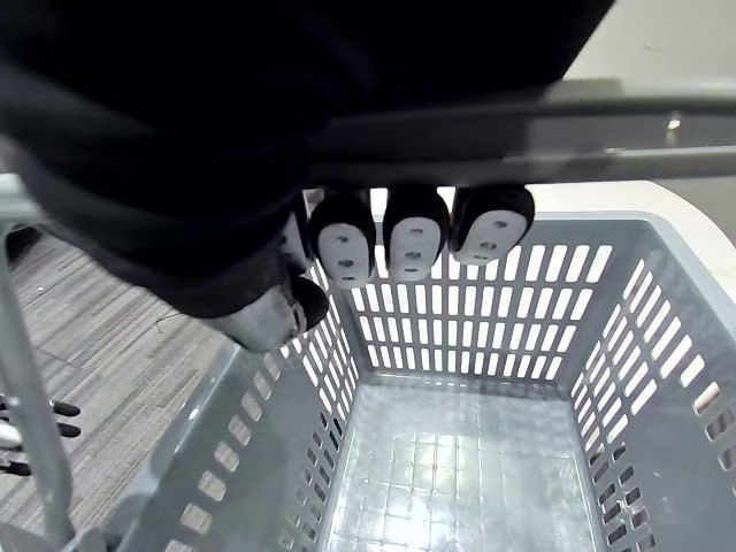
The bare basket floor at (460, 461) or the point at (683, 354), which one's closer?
point at (683, 354)
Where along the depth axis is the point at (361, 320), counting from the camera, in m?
0.324
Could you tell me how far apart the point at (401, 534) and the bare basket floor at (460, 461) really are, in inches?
3.1
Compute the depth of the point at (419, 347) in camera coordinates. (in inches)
13.4
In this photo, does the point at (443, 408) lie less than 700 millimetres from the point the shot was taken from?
Yes.
